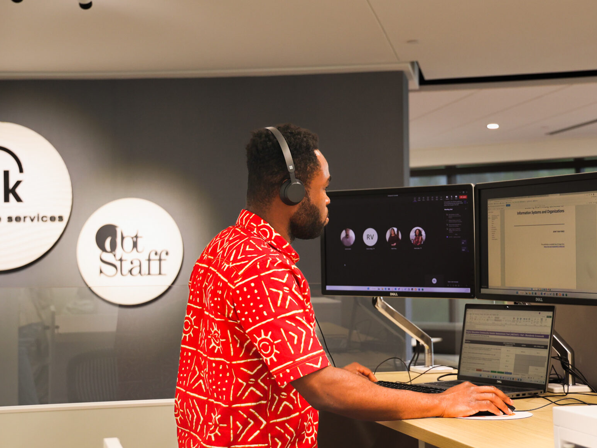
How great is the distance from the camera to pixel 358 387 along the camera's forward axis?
3.81 ft

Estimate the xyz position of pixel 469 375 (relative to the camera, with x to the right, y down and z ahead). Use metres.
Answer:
(0.48, 0.42, 1.66)

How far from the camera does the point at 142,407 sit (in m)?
2.42

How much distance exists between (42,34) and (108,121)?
805 mm

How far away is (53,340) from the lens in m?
2.45

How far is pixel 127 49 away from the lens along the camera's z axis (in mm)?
3496

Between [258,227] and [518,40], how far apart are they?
277 centimetres

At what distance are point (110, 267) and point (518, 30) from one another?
9.38ft

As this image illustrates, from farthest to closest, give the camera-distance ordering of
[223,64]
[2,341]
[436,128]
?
[436,128]
[223,64]
[2,341]

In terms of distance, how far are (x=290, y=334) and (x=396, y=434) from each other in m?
1.09

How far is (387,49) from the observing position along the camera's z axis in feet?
11.7

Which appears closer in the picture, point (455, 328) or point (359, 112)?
point (455, 328)

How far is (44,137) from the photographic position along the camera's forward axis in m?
3.91

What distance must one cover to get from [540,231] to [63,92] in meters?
3.37

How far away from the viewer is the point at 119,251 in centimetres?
390

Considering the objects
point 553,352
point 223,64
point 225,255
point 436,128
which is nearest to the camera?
point 225,255

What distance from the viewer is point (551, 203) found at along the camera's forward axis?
153 cm

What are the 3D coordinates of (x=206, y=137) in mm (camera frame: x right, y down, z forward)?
(-617, -579, 3982)

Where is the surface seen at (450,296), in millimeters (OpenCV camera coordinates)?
(446, 212, 1737)

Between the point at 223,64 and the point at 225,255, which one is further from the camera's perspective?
the point at 223,64

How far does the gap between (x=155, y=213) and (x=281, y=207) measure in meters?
2.77

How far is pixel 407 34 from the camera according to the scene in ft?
10.9

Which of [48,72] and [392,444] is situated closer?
[392,444]
